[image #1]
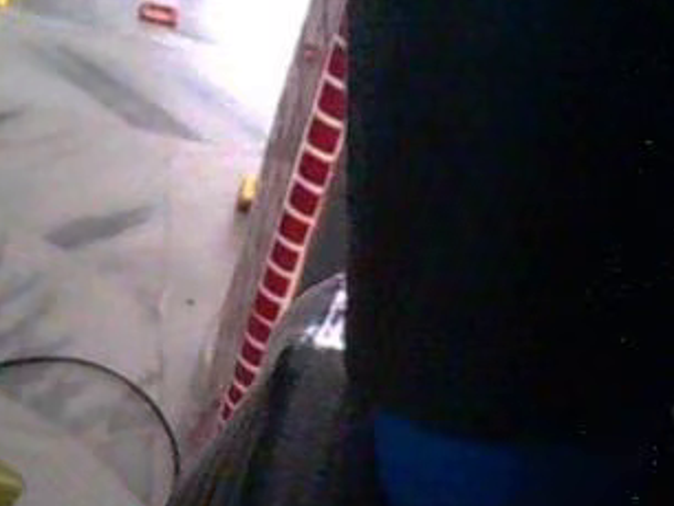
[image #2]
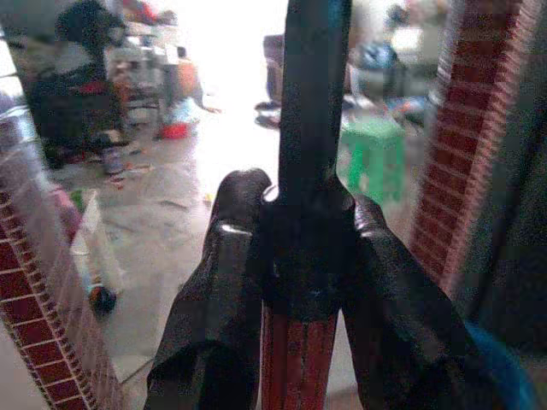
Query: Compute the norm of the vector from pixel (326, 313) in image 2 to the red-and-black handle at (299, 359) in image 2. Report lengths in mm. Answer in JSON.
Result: {"answer_mm": 19}
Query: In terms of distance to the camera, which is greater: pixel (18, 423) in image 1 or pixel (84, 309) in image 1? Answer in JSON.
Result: {"answer": "pixel (84, 309) in image 1"}
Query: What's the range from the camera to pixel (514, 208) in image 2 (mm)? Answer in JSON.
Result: {"answer_mm": 834}
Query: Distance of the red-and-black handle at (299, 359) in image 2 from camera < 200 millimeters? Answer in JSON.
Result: {"answer": true}
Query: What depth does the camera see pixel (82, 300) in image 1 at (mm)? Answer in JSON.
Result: {"answer_mm": 1188}
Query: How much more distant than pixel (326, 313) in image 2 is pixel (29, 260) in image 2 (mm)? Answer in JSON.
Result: {"answer_mm": 418}
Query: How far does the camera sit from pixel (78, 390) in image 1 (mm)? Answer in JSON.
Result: {"answer_mm": 1076}
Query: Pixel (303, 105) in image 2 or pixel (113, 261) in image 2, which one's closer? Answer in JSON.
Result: {"answer": "pixel (303, 105) in image 2"}
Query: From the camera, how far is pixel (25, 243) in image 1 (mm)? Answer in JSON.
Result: {"answer_mm": 1240}
